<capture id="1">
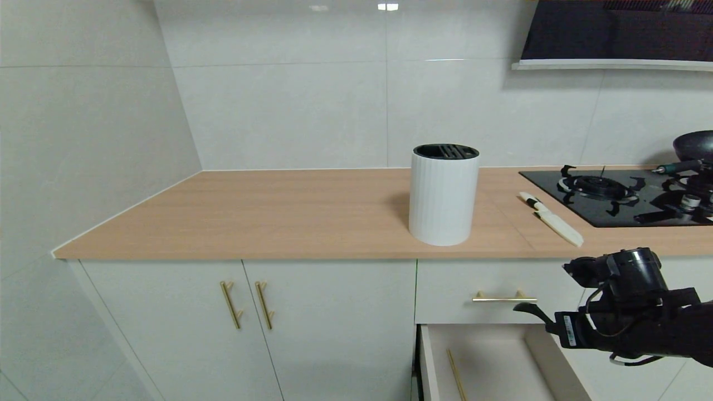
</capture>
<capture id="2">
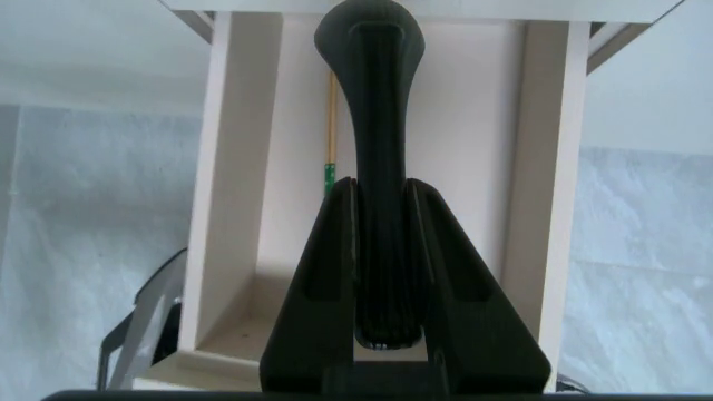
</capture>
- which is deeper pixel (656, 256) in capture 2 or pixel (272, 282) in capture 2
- Pixel (656, 256) in capture 2
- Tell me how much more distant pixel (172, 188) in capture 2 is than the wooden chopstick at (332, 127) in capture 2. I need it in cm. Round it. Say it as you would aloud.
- Forty centimetres
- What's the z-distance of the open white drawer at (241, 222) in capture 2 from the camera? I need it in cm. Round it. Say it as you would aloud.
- Forty-five centimetres
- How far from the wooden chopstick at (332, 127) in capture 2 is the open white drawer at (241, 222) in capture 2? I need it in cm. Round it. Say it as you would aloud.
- Seventeen centimetres
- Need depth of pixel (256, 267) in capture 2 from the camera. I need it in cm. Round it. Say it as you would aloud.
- Forty-nine centimetres
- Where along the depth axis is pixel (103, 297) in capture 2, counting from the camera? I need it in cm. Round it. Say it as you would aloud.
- Ninety-five centimetres
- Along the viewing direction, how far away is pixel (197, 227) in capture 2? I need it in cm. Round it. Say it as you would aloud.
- Thirty-eight centimetres
